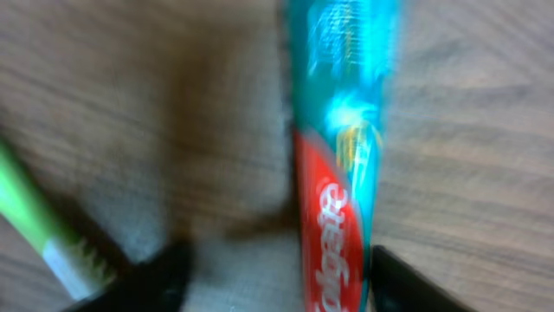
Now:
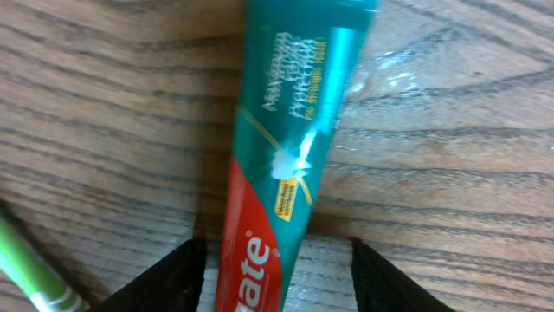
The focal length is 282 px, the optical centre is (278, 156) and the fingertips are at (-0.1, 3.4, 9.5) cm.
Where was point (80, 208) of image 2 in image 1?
[100, 170]
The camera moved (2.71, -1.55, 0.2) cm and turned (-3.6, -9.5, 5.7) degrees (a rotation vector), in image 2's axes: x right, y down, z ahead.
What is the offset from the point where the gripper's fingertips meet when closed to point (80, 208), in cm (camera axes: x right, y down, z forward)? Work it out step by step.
In image 1: (100, 170)
Lens distortion: small
With the camera's turn undone = (100, 170) rotated by (3.6, 9.5, -5.7) degrees = (161, 166)
Parallax in x = 161 - 80 = 81 px
Pixels from centre = 161 - 278 = -117 px
Depth = (focal length · move right - pixels from centre · move ahead) / parallax = (282 · 2.71 - (-117) · 0.2) / 81 = (764.22 - (-23.4)) / 81 = 787.62 / 81 = 9.7 cm
Right of the camera = (x - centre x) · depth / focal length = (80 - 278) · 9.7 / 282 = -6.8 cm
Down from the camera = (y - centre y) · depth / focal length = (208 - 156) · 9.7 / 282 = 1.8 cm
Offset = (right, down, depth) - fingertips = (-6.8, 1.8, 9.7) - (-0.1, 3.4, 9.5) = (-6.7, -1.6, 0.2) cm
Is that point where the fingertips would close? no
